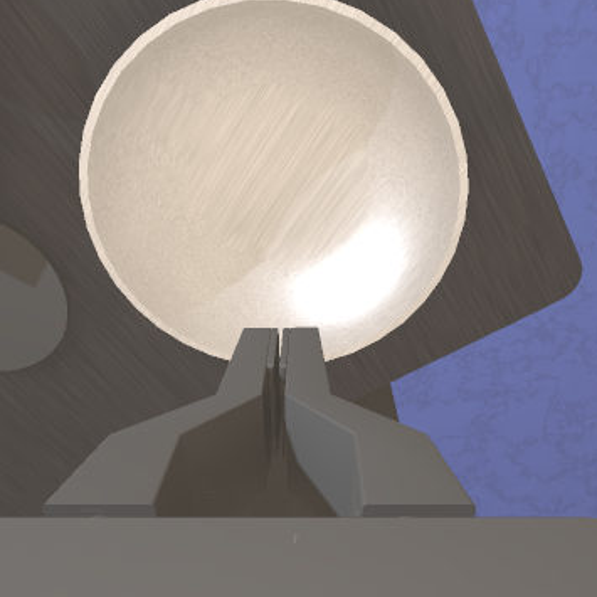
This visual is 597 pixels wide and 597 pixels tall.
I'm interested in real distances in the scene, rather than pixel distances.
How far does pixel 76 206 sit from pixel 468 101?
0.176 meters

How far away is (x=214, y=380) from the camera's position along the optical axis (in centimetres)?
29.3

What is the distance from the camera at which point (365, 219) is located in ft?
0.797

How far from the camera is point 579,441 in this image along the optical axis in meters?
1.371

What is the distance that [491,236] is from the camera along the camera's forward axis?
0.831 ft

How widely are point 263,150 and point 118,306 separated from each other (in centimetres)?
10.7

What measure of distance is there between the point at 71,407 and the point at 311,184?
7.15 inches

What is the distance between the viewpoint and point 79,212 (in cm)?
25.0

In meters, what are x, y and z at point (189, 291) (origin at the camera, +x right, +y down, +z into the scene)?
(-0.048, -0.003, 0.242)

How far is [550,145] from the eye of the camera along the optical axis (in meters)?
1.027

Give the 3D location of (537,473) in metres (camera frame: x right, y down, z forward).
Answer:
(0.627, 0.458, 1.424)

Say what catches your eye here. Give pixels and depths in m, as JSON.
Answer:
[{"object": "bowl", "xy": [273, 172], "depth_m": 0.236}]

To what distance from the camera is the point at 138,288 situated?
0.224 m

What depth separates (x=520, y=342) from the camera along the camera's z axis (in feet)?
4.046
